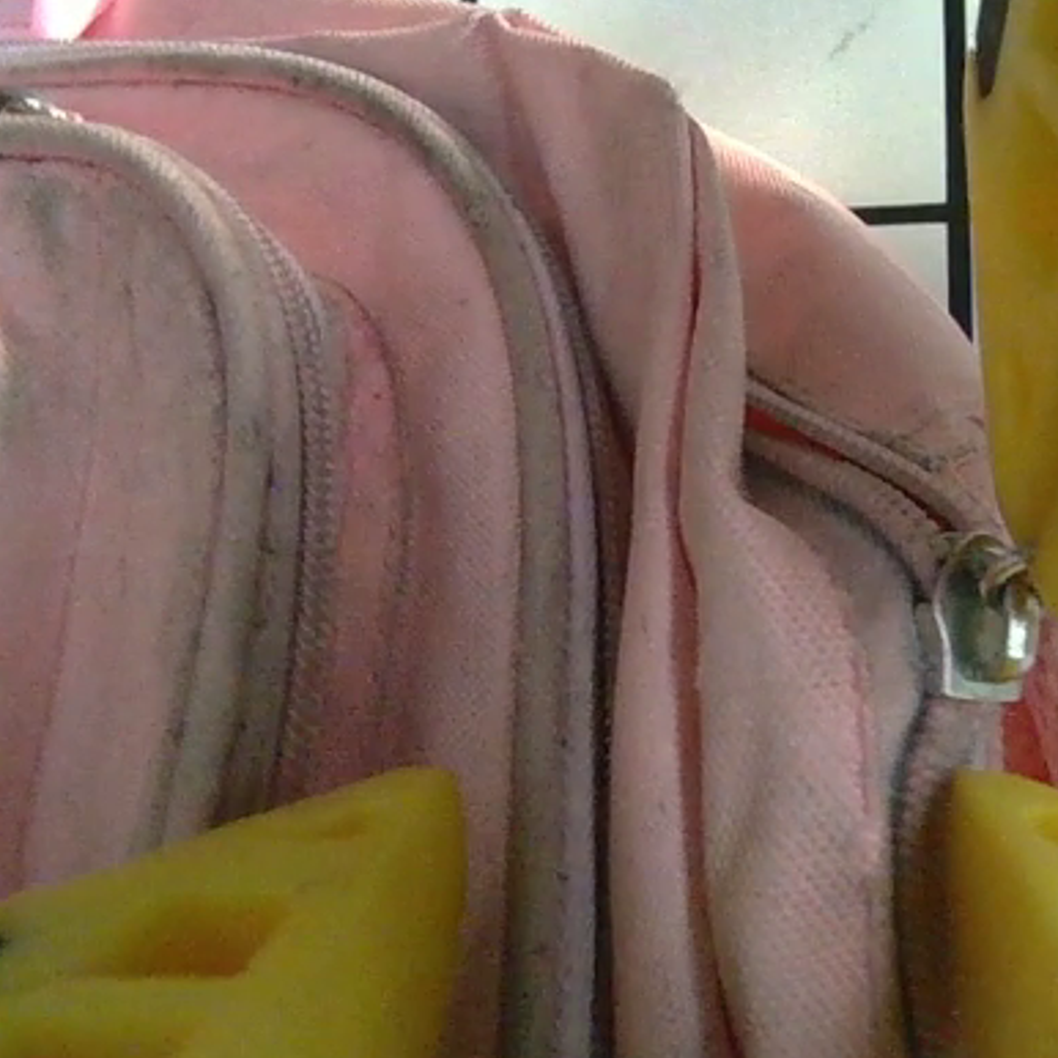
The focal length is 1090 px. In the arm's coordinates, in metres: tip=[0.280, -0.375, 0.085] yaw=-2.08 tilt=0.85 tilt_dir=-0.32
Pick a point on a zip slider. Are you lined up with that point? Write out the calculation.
Zip slider: at (982, 596)
Spot straight below the gripper: (699, 831)
Offset right in the image ≈ 0.026 m
Offset up in the image ≈ 0.020 m
Image right, in the arm's axes = (cos(yaw), sin(yaw)) = (cos(-2.08), sin(-2.08)) = (-0.487, -0.873)
Image up, in the arm's axes = (-sin(yaw), cos(yaw)) = (0.873, -0.487)
Move = offset right * image right + offset up * image up = 0.026 * (-0.487, -0.873) + 0.020 * (0.873, -0.487) = (0.005, -0.032) m
Goal = tip + move = (0.280, -0.375) + (0.005, -0.032) = (0.285, -0.407) m
Distance to move = sqrt(0.005^2 + (-0.032)^2) = 0.032 m
Lined up (within 0.02 m)? 0.032 >= 0.02, so no
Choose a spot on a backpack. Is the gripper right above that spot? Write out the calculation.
Backpack: at (333, 396)
Spot straight below the gripper: (699, 831)
Offset right in the image ≈ -0.038 m
Offset up in the image ≈ 0.043 m
Image right, in the arm's axes = (cos(yaw), sin(yaw)) = (cos(-2.08), sin(-2.08)) = (-0.487, -0.873)
Image up, in the arm's axes = (-sin(yaw), cos(yaw)) = (0.873, -0.487)
Move = offset right * image right + offset up * image up = -0.038 * (-0.487, -0.873) + 0.043 * (0.873, -0.487) = (0.056, 0.012) m
Goal = tip + move = (0.280, -0.375) + (0.056, 0.012) = (0.336, -0.363) m
Distance to move = sqrt(0.056^2 + 0.012^2) = 0.057 m
Lined up (within 0.02 m)? 0.057 >= 0.02, so no
